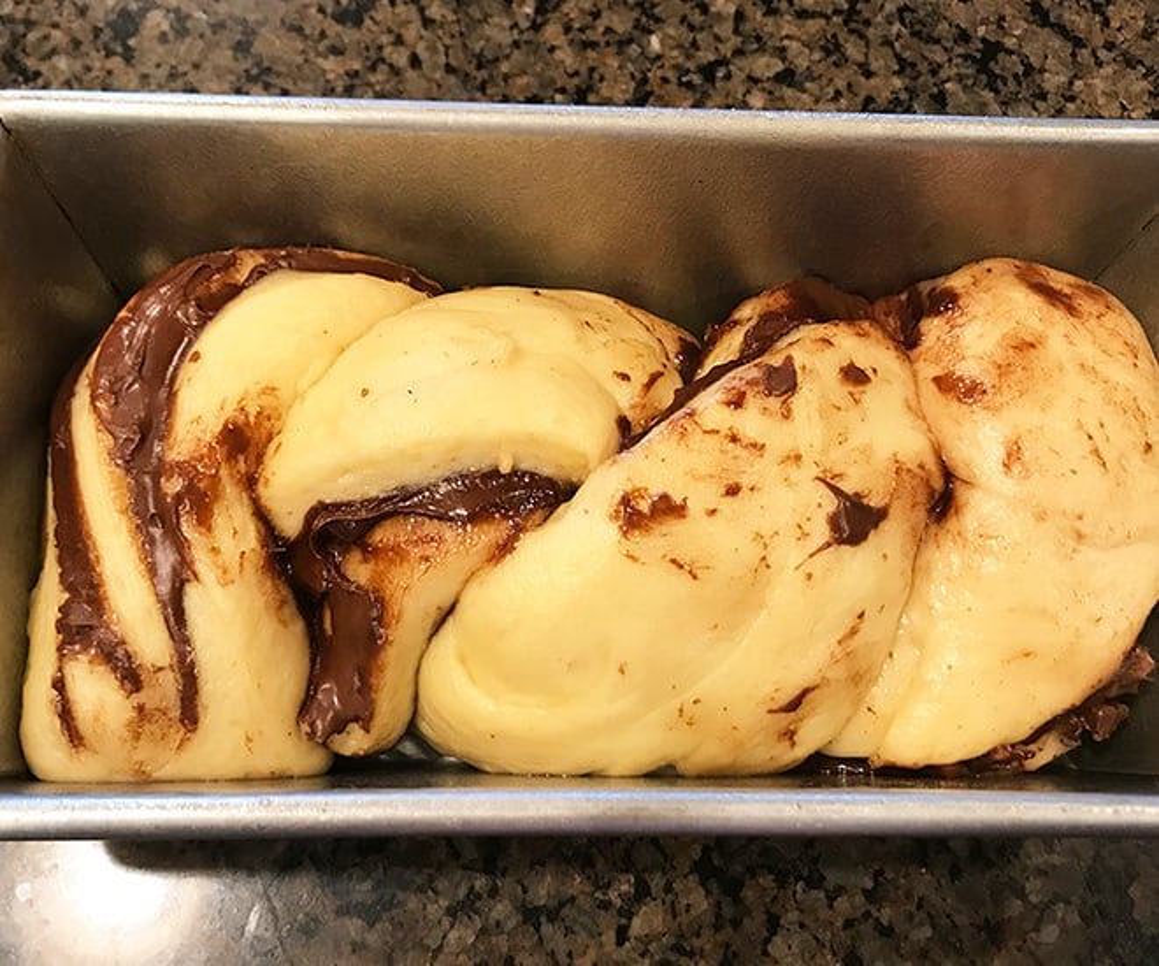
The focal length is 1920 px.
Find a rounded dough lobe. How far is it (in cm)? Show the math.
Position in the image: (185, 524)
Edges: (122, 777), (253, 250)
Size in the image = sqrt((253 - 122)^2 + (777 - 250)^2) = 543 px
True size ≈ 9.6 cm
Distance from the camera = focal length * true size / size in the image = 1920 * 9.6 / 543 = 33.9 cm
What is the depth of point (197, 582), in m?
0.336
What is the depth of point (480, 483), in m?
0.345
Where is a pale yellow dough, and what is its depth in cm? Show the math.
Position in the image: (701, 583)
Edges: (466, 759), (915, 415)
Size in the image = sqrt((915 - 466)^2 + (759 - 415)^2) = 566 px
True size ≈ 10.0 cm
Distance from the camera = focal length * true size / size in the image = 1920 * 10.0 / 566 = 33.9 cm
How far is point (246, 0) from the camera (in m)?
0.417
